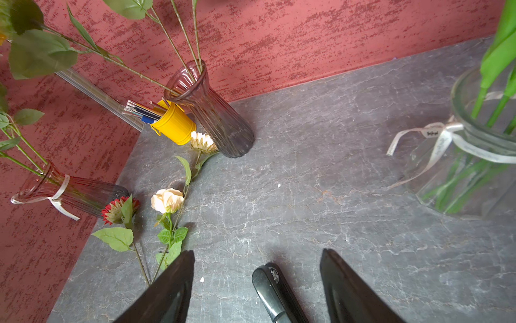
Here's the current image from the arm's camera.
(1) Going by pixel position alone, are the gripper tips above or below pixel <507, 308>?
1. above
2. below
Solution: 1. above
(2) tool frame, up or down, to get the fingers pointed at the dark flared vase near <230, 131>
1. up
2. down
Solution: 2. down
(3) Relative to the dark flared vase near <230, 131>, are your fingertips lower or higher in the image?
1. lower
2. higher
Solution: 1. lower
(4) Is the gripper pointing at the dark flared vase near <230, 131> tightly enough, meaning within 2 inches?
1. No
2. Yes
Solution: 1. No
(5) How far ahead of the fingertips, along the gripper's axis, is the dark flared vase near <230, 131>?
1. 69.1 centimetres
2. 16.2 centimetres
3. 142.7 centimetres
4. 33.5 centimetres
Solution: 4. 33.5 centimetres
